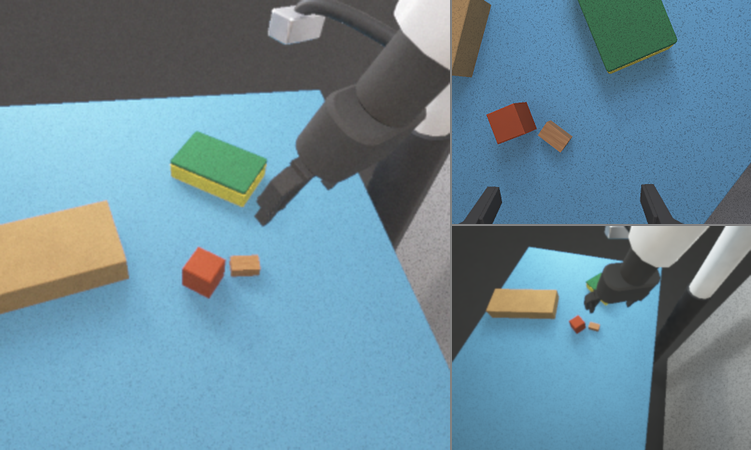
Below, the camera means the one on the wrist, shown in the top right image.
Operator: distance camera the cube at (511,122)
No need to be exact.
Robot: 22 centimeters
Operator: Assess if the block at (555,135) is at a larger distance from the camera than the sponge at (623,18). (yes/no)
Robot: yes
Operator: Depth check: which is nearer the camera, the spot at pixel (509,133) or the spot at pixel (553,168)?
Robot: the spot at pixel (509,133)
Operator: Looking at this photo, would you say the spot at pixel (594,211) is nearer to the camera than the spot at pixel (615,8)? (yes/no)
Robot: no
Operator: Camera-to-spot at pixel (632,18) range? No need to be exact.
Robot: 21 centimeters
